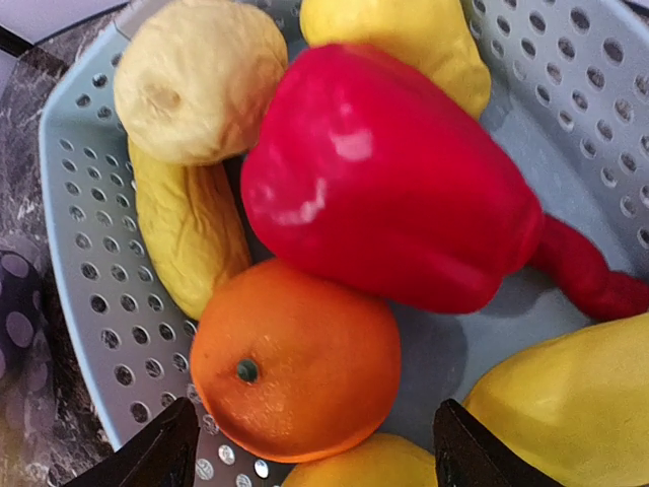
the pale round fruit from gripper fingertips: 4.5 inches
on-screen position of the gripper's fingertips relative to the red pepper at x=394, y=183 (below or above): below
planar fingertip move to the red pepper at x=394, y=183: 0.7 inches to the right / 2.6 inches up
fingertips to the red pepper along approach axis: 0.7 inches
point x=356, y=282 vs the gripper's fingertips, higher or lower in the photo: higher
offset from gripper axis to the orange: 0.2 inches to the left / 0.8 inches up
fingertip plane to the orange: 0.2 inches
